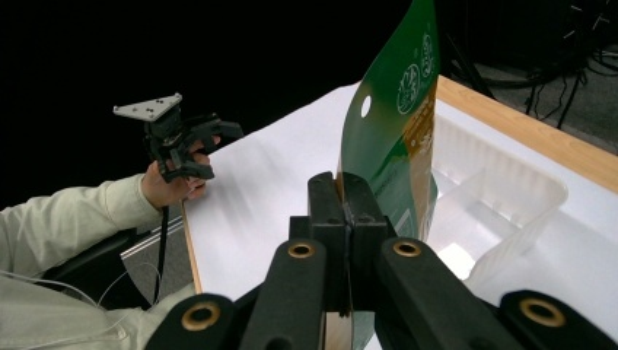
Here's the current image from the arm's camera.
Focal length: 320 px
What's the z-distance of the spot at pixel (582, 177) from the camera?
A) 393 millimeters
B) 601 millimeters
A)
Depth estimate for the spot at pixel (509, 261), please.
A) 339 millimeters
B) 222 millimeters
A)
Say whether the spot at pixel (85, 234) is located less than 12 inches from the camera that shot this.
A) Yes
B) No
B)
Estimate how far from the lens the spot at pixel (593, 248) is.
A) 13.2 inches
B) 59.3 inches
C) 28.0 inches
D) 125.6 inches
A)
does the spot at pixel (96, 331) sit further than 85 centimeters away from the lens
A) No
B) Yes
A)
